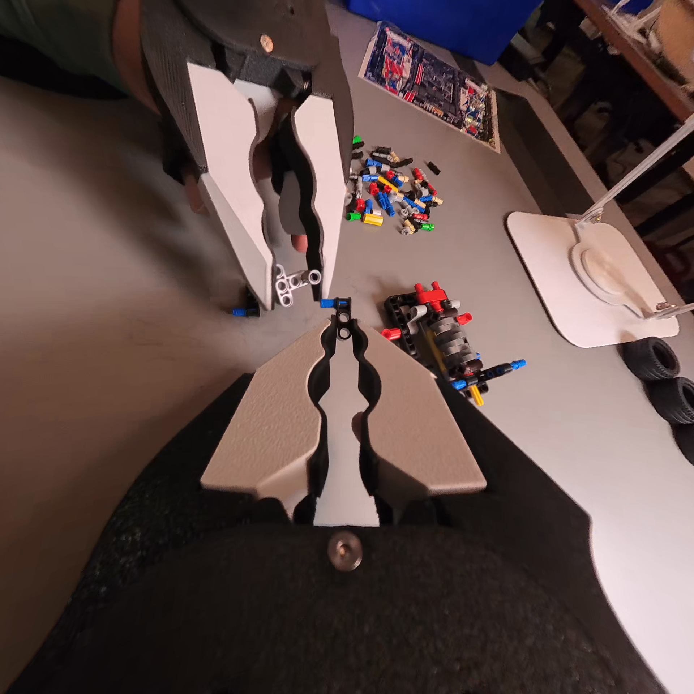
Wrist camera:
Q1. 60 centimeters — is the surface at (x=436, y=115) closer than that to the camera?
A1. yes

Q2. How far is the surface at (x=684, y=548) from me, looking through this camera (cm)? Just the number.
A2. 22.9

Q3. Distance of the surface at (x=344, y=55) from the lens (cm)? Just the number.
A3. 34.7

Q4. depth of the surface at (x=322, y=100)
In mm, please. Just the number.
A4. 148

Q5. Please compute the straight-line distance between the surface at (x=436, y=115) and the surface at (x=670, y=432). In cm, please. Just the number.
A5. 43.2

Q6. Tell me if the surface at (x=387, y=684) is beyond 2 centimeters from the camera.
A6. yes

